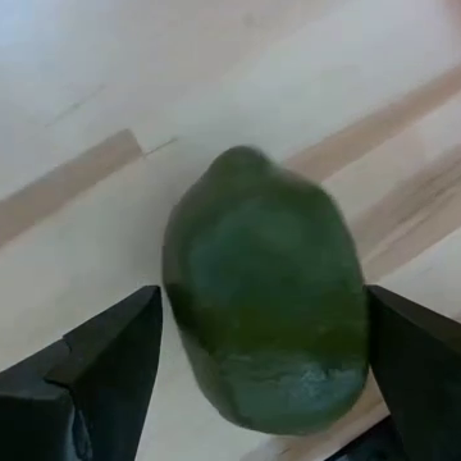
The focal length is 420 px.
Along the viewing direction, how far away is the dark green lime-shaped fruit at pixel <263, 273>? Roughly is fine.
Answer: approx. 0.09 m
